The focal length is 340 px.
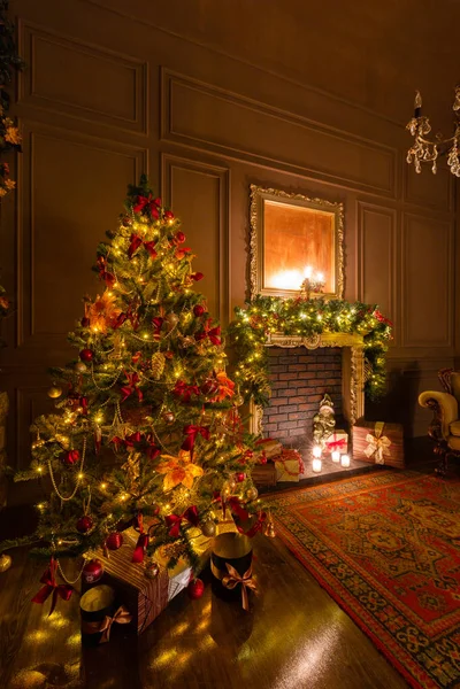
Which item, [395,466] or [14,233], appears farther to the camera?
[395,466]

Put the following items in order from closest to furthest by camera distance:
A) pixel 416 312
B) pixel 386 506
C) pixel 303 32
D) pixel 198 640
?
pixel 198 640, pixel 386 506, pixel 303 32, pixel 416 312

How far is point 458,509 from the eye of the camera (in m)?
2.47

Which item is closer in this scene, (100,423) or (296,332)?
(100,423)

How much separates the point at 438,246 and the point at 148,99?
4169 mm

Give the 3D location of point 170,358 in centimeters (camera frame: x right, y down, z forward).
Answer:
(-32, 8, 184)

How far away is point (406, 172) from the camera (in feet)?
14.8

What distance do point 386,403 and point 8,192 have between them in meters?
4.56

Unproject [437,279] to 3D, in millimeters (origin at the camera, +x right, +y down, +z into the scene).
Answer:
(2944, -922, 4770)

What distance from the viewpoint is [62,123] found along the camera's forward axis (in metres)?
2.80

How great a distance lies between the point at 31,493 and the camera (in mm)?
2654

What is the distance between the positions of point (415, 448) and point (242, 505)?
9.50 ft

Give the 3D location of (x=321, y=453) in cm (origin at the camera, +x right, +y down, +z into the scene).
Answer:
(91, 108, 334)

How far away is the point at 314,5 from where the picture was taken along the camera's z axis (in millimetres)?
2949

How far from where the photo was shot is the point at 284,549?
202 cm

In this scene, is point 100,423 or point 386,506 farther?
point 386,506

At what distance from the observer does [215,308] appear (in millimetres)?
3391

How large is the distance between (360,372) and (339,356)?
0.31 metres

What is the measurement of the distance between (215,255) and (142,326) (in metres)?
1.78

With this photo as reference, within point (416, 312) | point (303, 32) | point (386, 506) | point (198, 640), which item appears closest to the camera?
point (198, 640)

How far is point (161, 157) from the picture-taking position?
315 cm

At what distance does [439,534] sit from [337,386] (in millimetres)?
1982

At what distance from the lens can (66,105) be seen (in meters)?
2.81
